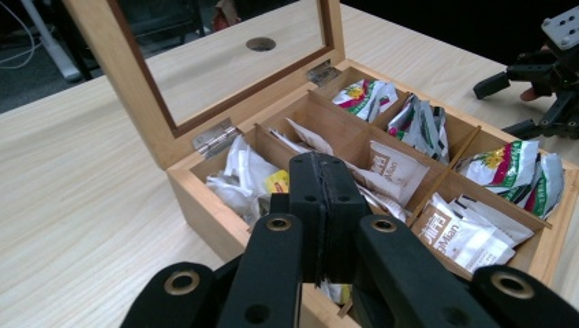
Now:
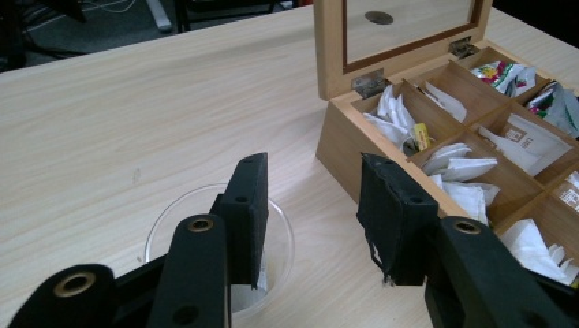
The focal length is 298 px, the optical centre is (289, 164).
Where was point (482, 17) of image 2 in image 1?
[336, 38]
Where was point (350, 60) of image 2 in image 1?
[182, 120]
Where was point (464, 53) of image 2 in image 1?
[328, 77]
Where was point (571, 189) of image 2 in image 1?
[435, 213]
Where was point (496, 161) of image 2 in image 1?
hidden
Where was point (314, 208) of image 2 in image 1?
hidden
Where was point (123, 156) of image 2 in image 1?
out of view
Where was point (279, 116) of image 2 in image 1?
[146, 182]
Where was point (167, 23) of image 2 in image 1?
[74, 72]
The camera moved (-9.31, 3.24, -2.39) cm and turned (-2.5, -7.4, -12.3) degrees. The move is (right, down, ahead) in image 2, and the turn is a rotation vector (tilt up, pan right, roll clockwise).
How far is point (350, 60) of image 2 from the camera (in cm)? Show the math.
Same point in image 1: (182, 120)
Lens distortion: small
Without the rotation = (182, 120) rotated by (2.5, 7.4, 12.3) degrees = (235, 91)
Shift in x = 235 - 350 = -115 px
Pixels from centre = 235 - 289 = -54 px
Depth = (focal length * move right - pixels from centre * move ahead) / shift = (298 * (-9.31) - (-54) * (-2.39)) / (-115) = (-2774.38 - 129.06) / (-115) = -2903.44 / (-115) = 25.2 cm
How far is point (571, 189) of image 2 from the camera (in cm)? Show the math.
Same point in image 1: (435, 213)
Lens distortion: small
Without the rotation = (435, 213) rotated by (2.5, 7.4, 12.3) degrees = (471, 239)
Shift in x = 471 - 571 = -100 px
Pixels from centre = 471 - 289 = 182 px
Depth = (focal length * move right - pixels from centre * move ahead) / shift = (298 * (-9.31) - 182 * (-2.39)) / (-100) = (-2774.38 - (-434.98)) / (-100) = -2339.4 / (-100) = 23.4 cm
